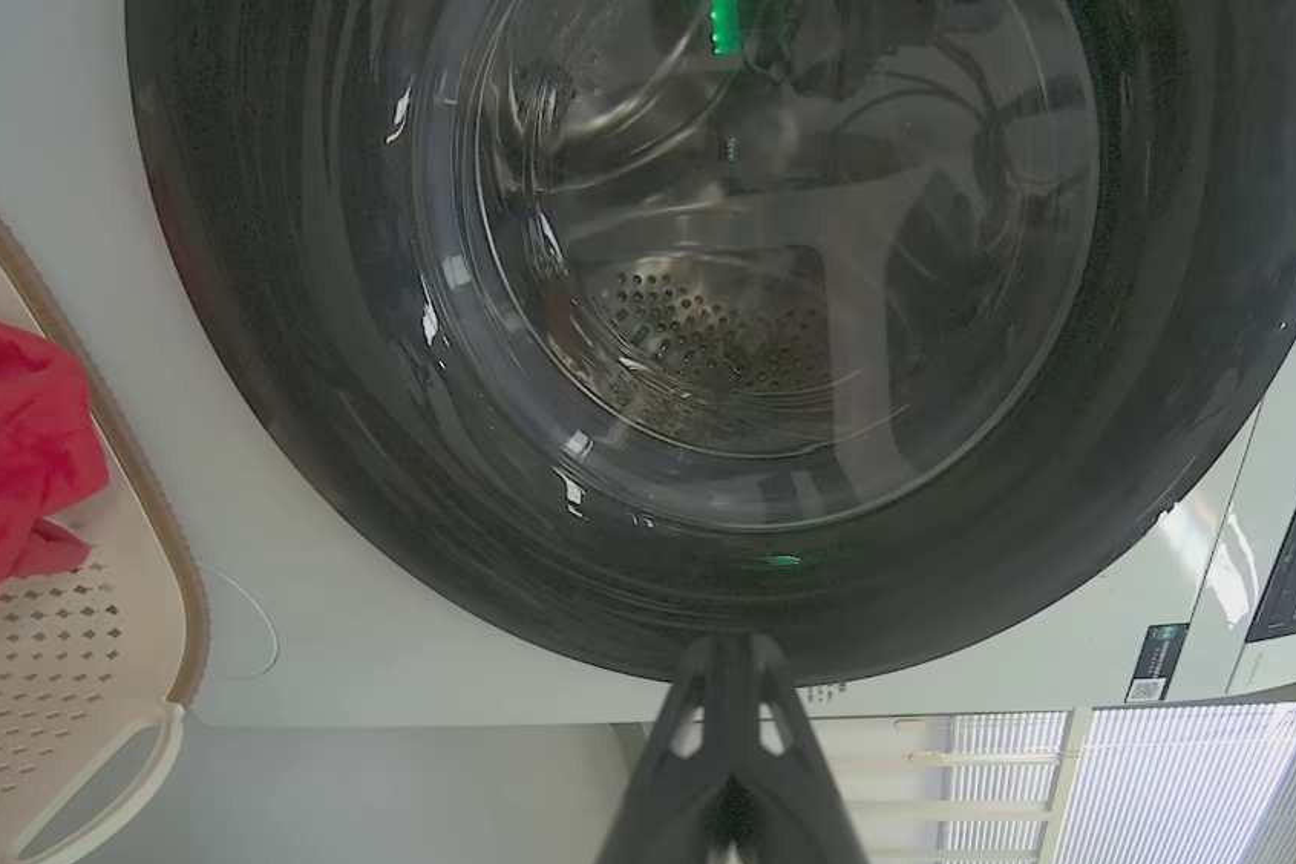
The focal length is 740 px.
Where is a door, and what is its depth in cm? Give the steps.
Location: (253, 308)
Endpoints: (212, 341), (1292, 341)
Apparent size = 1292 − 212 = 1080 px
Physical size ≈ 46.2 cm
Depth = focal length × physical size / apparent size = 740 × 46.2 / 1080 = 31.7 cm
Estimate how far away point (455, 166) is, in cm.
33.1
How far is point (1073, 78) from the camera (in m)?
0.280
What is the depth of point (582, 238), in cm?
35.6
